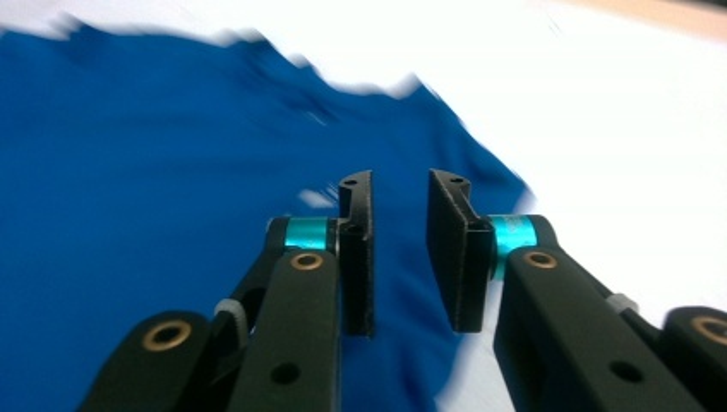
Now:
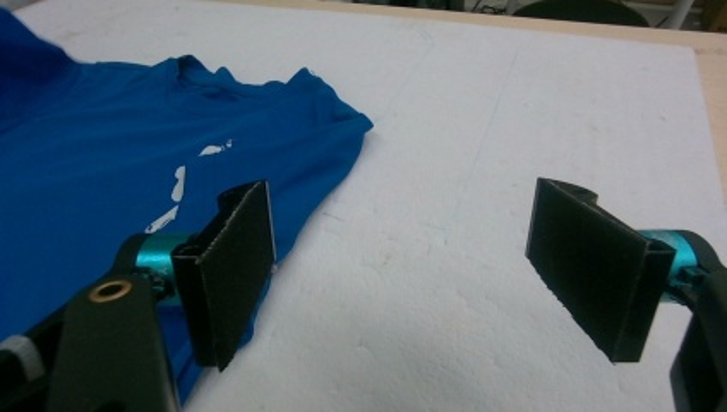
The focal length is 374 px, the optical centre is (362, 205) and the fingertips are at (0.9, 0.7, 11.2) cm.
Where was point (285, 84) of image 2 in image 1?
[397, 102]
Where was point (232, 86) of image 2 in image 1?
[323, 94]
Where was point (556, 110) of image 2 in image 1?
out of view
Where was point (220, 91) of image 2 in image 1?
[309, 100]
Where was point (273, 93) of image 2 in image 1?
[381, 113]
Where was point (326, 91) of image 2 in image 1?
[456, 126]
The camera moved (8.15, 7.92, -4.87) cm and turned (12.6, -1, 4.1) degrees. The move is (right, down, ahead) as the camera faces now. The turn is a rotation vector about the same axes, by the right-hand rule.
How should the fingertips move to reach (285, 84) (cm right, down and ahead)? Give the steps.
Same point in image 1: (397, 102)
Lens distortion: small
Without the rotation = (397, 102) rotated by (-12.6, 1, -4.1) degrees = (398, 184)
Disparity in x = 398 - 285 = 113 px
Pixels from centre = 398 - 362 = 36 px
Depth = (focal length * move right - pixels from centre * move ahead) / disparity = (374 * 8.15 - 36 * (-4.87)) / 113 = (3048.1 - (-175.32)) / 113 = 3223.42 / 113 = 28.5 cm
Right of the camera = (x - centre x) * depth / focal length = (285 - 362) * 28.5 / 374 = -5.9 cm
Down from the camera = (y - centre y) * depth / focal length = (84 - 205) * 28.5 / 374 = -9.2 cm
From the fingertips = (right, down, depth) - fingertips = (-5.9, -9.2, 28.5) - (0.9, 0.7, 11.2) = (-6.8, -9.9, 17.3) cm
Between the fingers? no
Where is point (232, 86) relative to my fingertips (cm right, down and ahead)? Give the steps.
Same point in image 1: (323, 94)
Lens distortion: small
Without the rotation = (323, 94) rotated by (-12.6, 1, -4.1) degrees = (326, 182)
Disparity in y = 182 - 86 = 96 px
Pixels from centre = 182 - 205 = -23 px
Depth = (focal length * move down - pixels from centre * move ahead) / disparity = (374 * 7.92 - (-23) * (-4.87)) / 96 = (2962.08 - 112.01) / 96 = 2850.07 / 96 = 29.7 cm
Right of the camera = (x - centre x) * depth / focal length = (232 - 362) * 29.7 / 374 = -10.3 cm
Down from the camera = (y - centre y) * depth / focal length = (86 - 205) * 29.7 / 374 = -9.4 cm
From the fingertips = (right, down, depth) - fingertips = (-10.3, -9.4, 29.7) - (0.9, 0.7, 11.2) = (-11.2, -10.1, 18.5) cm
Between the fingers? no
